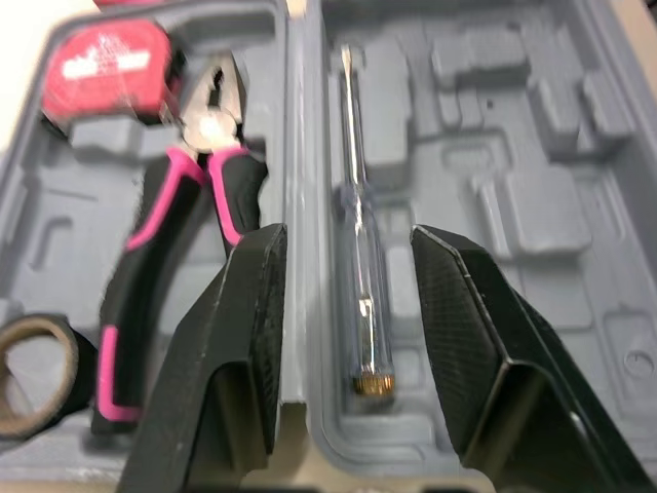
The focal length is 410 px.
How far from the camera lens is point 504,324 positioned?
6.0cm

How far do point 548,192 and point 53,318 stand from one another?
6.83 inches

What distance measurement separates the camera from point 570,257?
4.94 inches

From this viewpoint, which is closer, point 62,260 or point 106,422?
point 106,422

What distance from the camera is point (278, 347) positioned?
0.077 metres

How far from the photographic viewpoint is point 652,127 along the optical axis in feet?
0.437

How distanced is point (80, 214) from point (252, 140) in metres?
0.081

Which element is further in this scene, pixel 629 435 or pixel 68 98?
pixel 68 98

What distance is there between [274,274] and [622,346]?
0.378 feet

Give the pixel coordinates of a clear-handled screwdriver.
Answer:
(359, 257)

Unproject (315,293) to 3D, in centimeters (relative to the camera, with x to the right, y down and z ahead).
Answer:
(-0.4, 1.5, 12.8)

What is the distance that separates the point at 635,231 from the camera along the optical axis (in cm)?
13.4

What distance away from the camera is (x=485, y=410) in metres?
0.062

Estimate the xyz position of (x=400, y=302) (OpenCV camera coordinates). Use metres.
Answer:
(0.024, 0.019, 0.135)

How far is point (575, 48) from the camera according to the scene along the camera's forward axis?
0.162 m

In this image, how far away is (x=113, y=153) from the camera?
0.167 meters

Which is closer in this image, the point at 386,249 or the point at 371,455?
the point at 371,455

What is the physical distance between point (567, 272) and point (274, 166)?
0.355 ft
